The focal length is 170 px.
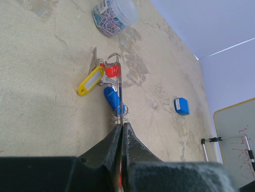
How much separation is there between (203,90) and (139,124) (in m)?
0.54

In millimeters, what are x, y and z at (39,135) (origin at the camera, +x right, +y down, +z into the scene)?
(-88, 39, 173)

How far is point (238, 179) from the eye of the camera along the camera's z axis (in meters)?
0.54

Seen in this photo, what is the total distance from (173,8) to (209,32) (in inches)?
8.50

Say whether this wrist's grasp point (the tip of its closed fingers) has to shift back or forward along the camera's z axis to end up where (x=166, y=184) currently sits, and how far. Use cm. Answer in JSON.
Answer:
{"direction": "back", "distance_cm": 11.8}

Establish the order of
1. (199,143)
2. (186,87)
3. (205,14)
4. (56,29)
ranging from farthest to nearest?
(205,14), (186,87), (199,143), (56,29)

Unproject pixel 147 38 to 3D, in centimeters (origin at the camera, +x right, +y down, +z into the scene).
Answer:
(5.1, -14.6, 43.7)

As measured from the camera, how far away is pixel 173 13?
1.981ft

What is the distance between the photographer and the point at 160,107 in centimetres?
39.0

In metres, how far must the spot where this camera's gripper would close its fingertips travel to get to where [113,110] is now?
0.12

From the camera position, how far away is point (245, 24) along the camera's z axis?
2.134 feet

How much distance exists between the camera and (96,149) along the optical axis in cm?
8.6

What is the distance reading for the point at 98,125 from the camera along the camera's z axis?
0.771 feet

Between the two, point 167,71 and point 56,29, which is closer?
point 56,29

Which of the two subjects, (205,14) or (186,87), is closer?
(186,87)

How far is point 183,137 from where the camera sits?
17.69 inches

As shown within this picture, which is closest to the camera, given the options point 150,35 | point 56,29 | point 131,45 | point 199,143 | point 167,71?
point 56,29

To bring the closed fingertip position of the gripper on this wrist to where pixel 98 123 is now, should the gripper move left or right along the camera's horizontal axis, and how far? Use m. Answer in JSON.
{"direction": "left", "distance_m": 0.036}

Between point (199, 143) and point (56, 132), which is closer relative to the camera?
point (56, 132)

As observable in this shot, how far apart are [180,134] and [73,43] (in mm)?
338

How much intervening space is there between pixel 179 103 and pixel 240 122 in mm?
264

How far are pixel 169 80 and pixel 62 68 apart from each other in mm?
321

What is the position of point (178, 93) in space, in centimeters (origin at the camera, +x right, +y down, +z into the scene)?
(15.2, -0.6, 50.4)

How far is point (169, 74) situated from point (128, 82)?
0.672 feet

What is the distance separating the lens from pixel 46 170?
0.03 meters

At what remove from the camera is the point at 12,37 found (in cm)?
17.8

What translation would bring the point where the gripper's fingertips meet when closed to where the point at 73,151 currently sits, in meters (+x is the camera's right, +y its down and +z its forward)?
(-0.058, 0.037, 0.048)
